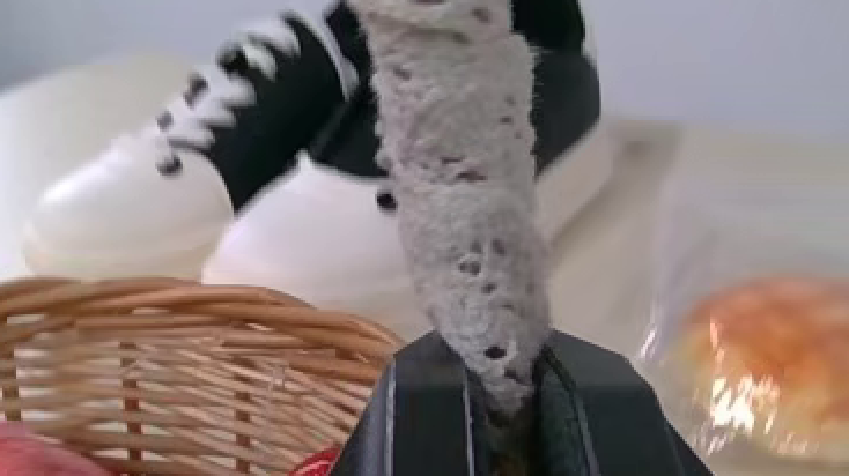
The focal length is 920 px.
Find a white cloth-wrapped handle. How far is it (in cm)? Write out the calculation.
Position in the image: (438, 47)
Edges: (379, 113), (530, 68)
Apparent size = sqrt((530 - 379)^2 + (113 - 68)^2) = 158 px
Physical size ≈ 1.4 cm
Distance = focal length * physical size / apparent size = 920 * 1.4 / 158 = 8.2 cm
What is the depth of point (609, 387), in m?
0.078
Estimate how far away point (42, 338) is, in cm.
23.9
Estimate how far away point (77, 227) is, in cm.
39.8
